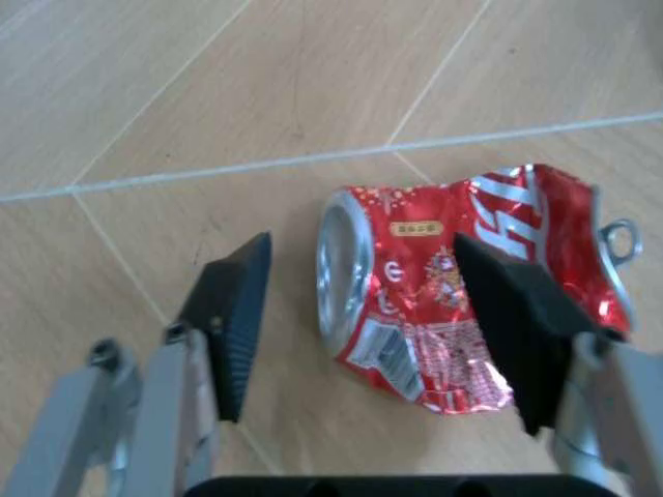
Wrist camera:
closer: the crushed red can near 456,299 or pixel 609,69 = crushed red can near 456,299
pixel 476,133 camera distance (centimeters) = 22.4
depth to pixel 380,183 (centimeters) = 21.5
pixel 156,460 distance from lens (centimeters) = 6.4
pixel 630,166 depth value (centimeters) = 21.3
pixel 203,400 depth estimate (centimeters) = 8.7
